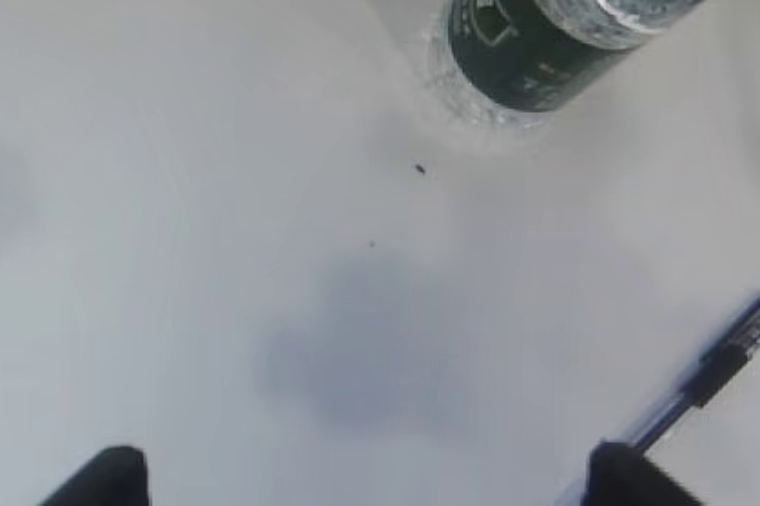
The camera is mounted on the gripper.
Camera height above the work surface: 30.8cm.
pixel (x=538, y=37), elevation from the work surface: 7.2cm.
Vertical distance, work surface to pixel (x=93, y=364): 0.0cm.
